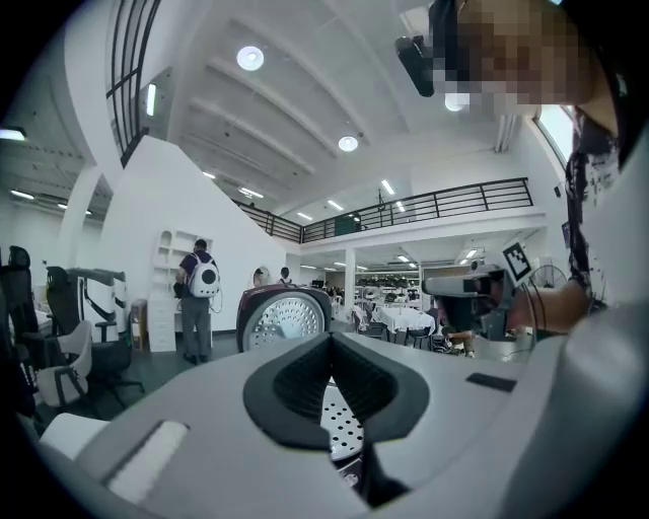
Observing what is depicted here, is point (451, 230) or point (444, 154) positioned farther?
point (444, 154)

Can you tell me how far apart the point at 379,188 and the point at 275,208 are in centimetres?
567.4

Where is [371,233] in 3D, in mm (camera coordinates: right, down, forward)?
(1290, -681, 4271)

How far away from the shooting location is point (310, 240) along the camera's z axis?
20.670ft

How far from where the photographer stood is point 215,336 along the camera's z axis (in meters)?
2.45

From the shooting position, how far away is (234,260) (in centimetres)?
291.9

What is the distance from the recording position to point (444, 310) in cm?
21.9

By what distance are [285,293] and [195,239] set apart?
2944mm

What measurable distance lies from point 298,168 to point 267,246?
14.160 feet

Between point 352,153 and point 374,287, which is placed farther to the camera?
point 352,153

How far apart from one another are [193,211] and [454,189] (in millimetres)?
5948

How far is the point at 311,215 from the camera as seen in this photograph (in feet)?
29.28

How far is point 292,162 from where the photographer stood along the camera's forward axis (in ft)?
18.54

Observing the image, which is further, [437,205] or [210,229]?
[437,205]

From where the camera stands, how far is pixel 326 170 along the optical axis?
6.05m

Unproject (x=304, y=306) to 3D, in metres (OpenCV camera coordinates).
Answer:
(-0.060, 0.134, 0.401)

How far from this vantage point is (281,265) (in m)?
3.94

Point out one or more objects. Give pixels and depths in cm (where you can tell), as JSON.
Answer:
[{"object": "lid", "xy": [286, 316], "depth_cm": 36.5}, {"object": "tray", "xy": [340, 420]}]
